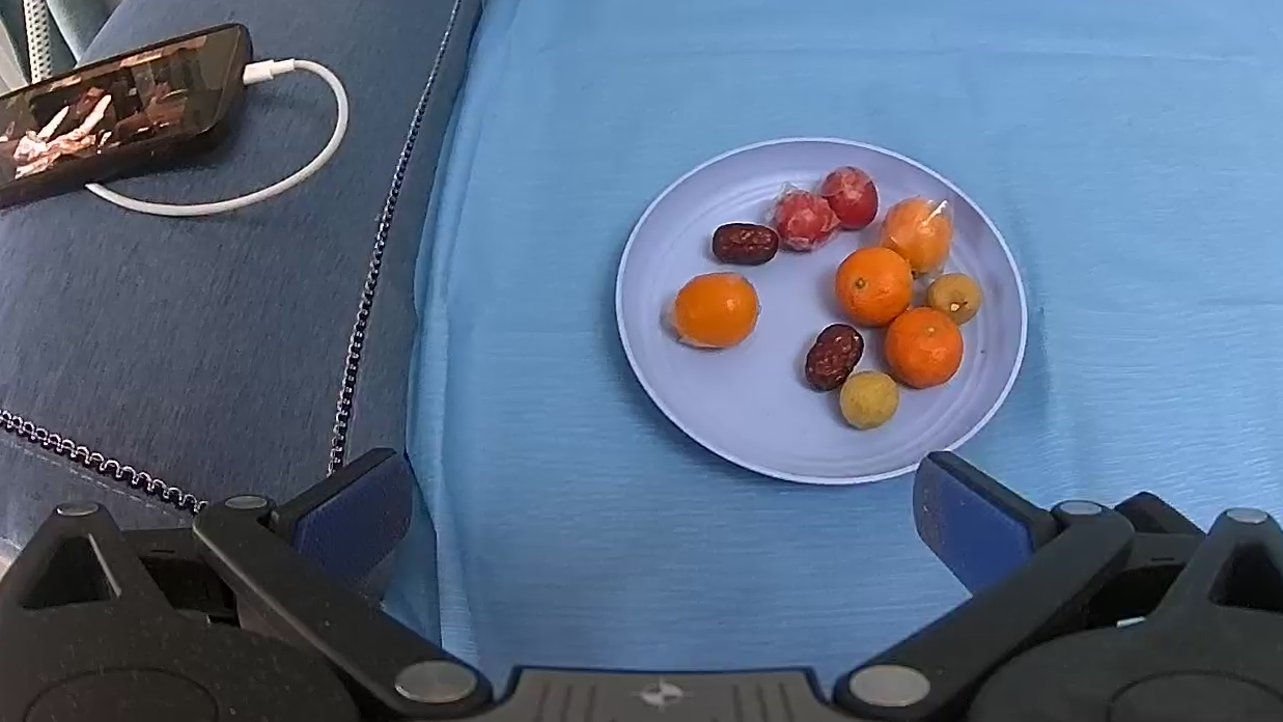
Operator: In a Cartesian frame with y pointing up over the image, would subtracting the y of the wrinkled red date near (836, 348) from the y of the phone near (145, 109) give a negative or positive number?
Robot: Positive
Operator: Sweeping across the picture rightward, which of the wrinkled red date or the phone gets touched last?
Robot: The wrinkled red date
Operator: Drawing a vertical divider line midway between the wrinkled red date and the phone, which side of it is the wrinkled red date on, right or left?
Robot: Right
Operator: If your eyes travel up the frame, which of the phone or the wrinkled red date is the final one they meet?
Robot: The phone
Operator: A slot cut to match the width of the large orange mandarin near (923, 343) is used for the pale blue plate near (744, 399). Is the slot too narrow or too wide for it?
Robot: Too narrow
